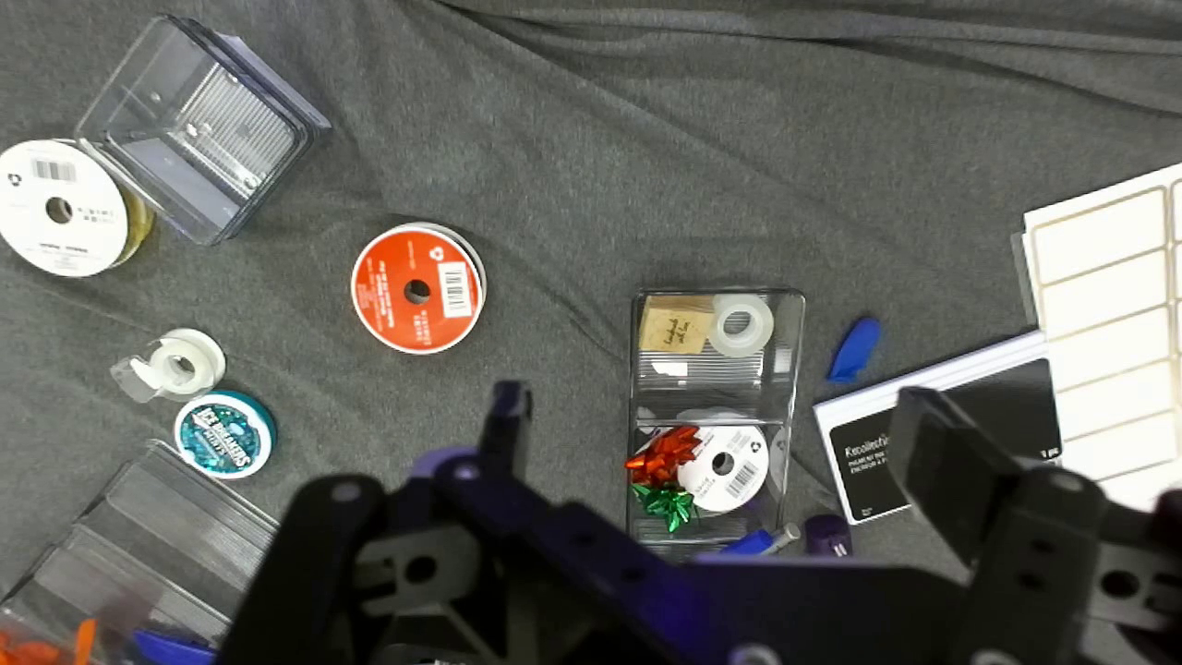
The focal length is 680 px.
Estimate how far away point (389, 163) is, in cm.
51.8
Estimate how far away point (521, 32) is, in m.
0.487
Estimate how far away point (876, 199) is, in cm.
53.2
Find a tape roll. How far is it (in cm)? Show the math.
Pixel: (736, 344)
Edges: (712, 325), (774, 325)
Span in pixels = 774 - 712 = 62 px
Real span ≈ 5.2 cm
Distance from the camera = focal length × real span / span in pixels = 680 × 5.2 / 62 = 57.0 cm
